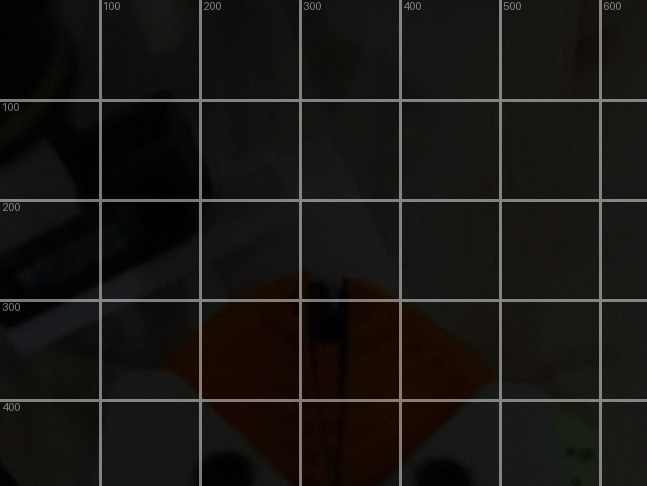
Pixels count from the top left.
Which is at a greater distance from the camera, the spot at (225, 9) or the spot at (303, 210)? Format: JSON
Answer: {"estimate": "spot at (225, 9)"}
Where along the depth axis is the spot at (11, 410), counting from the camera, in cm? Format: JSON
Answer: {"estimate_cm": 39.8}
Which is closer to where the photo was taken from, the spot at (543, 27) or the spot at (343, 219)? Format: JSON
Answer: {"estimate": "spot at (343, 219)"}
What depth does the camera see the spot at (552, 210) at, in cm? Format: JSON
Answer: {"estimate_cm": 38.8}
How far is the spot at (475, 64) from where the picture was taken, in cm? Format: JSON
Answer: {"estimate_cm": 35.7}
